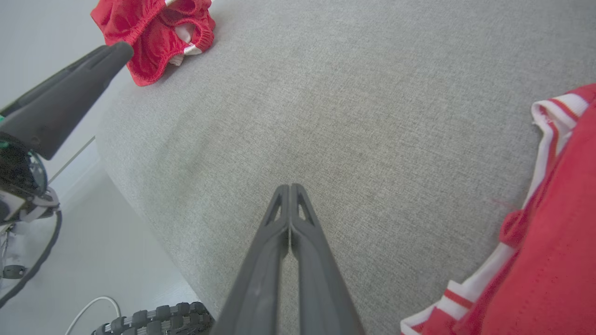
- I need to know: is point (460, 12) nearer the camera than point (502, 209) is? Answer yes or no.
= No
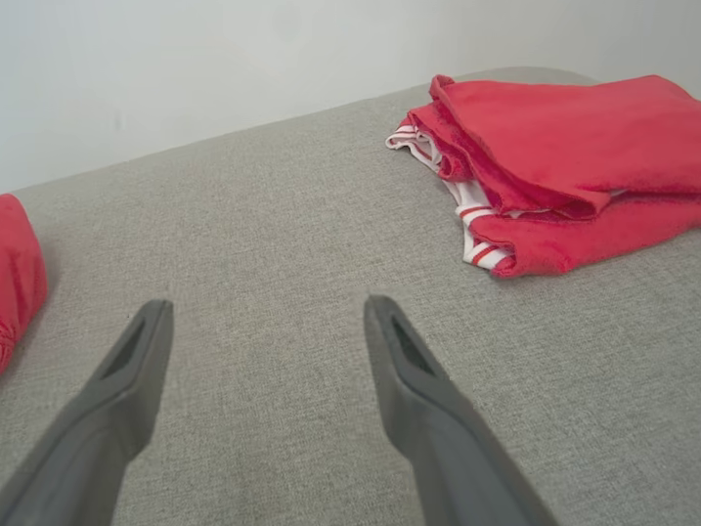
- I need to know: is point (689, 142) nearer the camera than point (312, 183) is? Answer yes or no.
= Yes
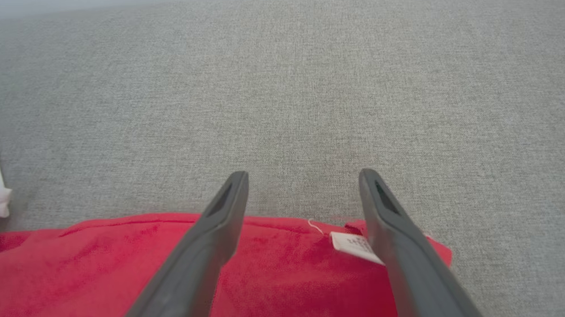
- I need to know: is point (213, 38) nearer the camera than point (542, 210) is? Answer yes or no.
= No
